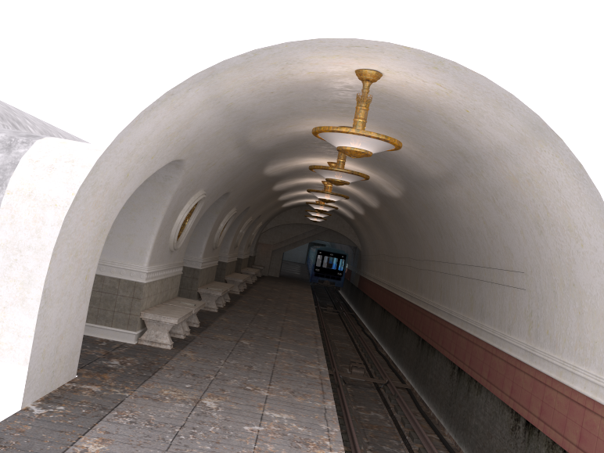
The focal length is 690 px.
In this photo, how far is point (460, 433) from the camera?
483 inches

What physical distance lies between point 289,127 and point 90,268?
4531 mm

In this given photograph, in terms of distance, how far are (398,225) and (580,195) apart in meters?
12.8

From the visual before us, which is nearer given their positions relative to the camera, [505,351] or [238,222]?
[505,351]

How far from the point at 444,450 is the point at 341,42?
25.8 feet

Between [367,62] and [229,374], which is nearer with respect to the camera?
[367,62]

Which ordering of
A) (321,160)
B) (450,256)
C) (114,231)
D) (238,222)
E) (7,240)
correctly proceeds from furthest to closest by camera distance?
1. (238,222)
2. (321,160)
3. (450,256)
4. (114,231)
5. (7,240)

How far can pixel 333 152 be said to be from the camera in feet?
47.4

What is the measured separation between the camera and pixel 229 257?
76.6 ft

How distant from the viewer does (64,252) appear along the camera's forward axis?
269 inches

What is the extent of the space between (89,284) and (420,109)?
14.9 feet

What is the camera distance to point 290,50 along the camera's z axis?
684 centimetres

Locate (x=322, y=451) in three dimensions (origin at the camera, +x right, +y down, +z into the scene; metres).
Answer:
(0.21, 2.26, 6.93)

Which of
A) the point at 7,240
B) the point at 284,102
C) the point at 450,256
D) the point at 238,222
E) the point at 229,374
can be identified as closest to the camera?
the point at 7,240

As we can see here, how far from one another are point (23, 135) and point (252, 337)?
6.38m

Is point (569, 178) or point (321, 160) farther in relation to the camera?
point (321, 160)

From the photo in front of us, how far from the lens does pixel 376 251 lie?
92.9ft

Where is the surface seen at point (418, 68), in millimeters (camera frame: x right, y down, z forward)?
(1187, -1605, 7128)

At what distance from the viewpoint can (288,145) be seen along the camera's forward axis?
521 inches

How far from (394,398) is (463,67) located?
9929mm

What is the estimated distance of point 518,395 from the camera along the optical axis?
31.0 ft

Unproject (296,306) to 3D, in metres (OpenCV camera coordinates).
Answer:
(-0.17, 2.58, 22.41)

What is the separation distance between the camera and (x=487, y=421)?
35.7 ft
